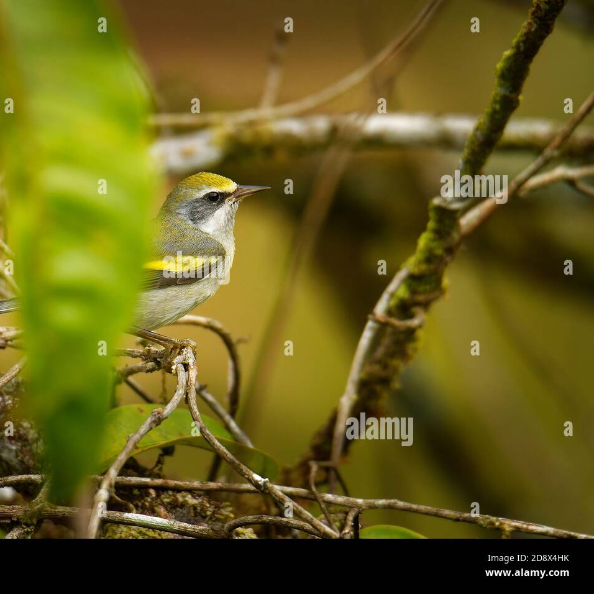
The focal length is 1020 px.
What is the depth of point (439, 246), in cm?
37.9
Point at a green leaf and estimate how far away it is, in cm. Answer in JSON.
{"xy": [173, 437], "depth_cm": 32.3}
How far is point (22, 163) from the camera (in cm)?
17.1
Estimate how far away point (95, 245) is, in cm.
17.3
